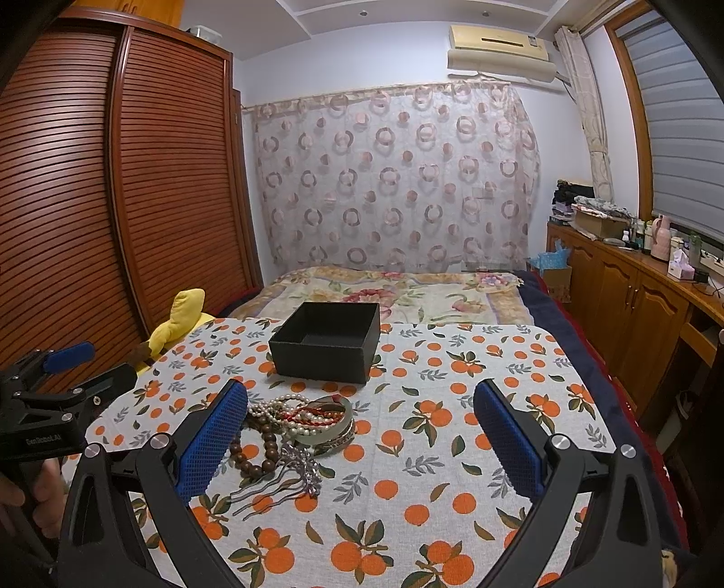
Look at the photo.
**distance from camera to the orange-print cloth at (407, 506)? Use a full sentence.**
The camera depth at the orange-print cloth at (407, 506) is 0.19 m.

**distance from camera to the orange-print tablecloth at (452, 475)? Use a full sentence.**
The camera depth at the orange-print tablecloth at (452, 475) is 0.21 m.

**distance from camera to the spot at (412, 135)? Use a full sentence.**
The camera depth at the spot at (412, 135) is 1.81 m.

